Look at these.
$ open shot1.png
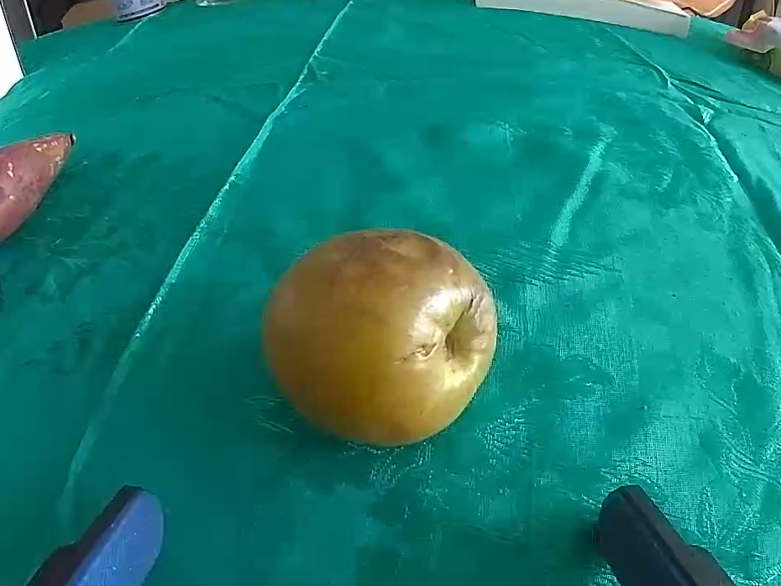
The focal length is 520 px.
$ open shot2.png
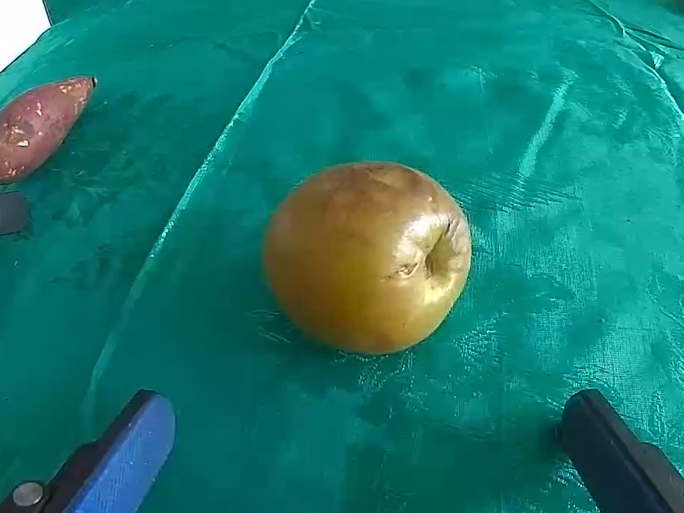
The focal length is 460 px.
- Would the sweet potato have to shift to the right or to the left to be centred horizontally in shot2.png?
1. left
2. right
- 2. right
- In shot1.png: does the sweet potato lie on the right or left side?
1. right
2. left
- 2. left
